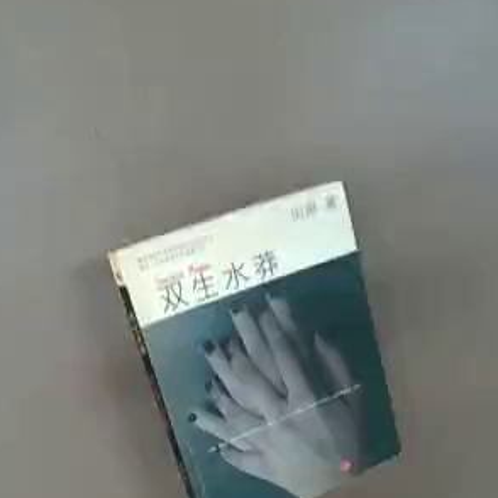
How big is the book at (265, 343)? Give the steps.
True size ~ 20.9 cm
Edges: (223, 216), (317, 495)
Size in the image = sqrt((317 - 223)**2 + (495 - 216)**2) = 294 px
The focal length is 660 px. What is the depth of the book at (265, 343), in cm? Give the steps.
Depth = focal length * true size / size in the image = 660 * 20.9 / 294 = 46.9 cm
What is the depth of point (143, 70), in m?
0.421
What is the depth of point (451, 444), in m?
0.516
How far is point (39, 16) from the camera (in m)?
0.404
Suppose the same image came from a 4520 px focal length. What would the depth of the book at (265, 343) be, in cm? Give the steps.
Depth = focal length * true size / size in the image = 4520 * 20.9 / 294 = 321.3 cm
